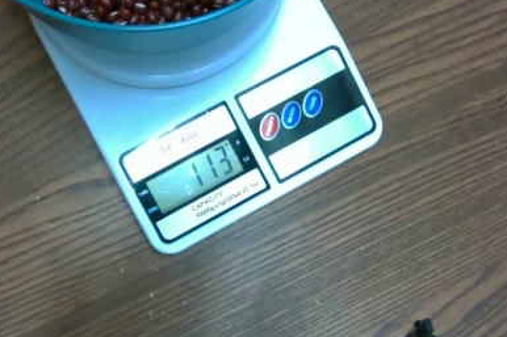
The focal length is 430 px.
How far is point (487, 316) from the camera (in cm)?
25.7
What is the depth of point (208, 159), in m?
0.236
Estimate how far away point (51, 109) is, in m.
0.253
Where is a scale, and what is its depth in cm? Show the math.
Position in the image: (225, 121)
Edge pixels: (96, 140), (329, 16)
Size in the image = √((329 − 96)² + (140 − 16)²) = 264 px
Actual size ≈ 15.0 cm
Distance from the camera = focal length × actual size ÷ size in the image = 430 × 15.0 ÷ 264 = 24.4 cm
